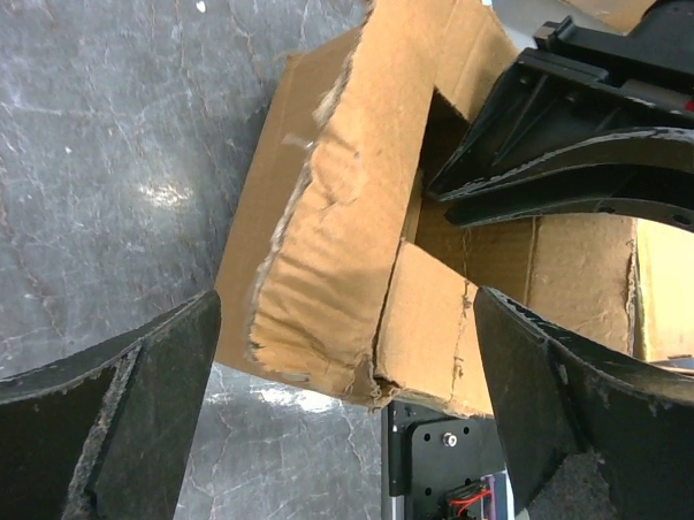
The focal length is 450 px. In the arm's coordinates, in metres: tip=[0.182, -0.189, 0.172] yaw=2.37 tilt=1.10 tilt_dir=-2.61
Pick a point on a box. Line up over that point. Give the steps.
Box: pixel (347, 287)
Spot straight below the gripper: (339, 302)
Offset right in the picture ≈ 0.004 m
Offset up in the picture ≈ 0.005 m
Picture right, in the arm's axes = (cos(yaw), sin(yaw)) = (cos(2.37), sin(2.37)) = (-0.717, 0.697)
Picture up, in the arm's axes = (-sin(yaw), cos(yaw)) = (-0.697, -0.717)
Move = offset right × picture right + offset up × picture up = 0.004 × (-0.717, 0.697) + 0.005 × (-0.697, -0.717) = (-0.006, -0.001) m
Target = tip + move = (0.182, -0.189) + (-0.006, -0.001) = (0.176, -0.190) m
Length of the move = √((-0.006)² + (-0.001)²) = 0.006 m
Lined up before the move (within 0.02 m)? 0.006 < 0.02, so yes
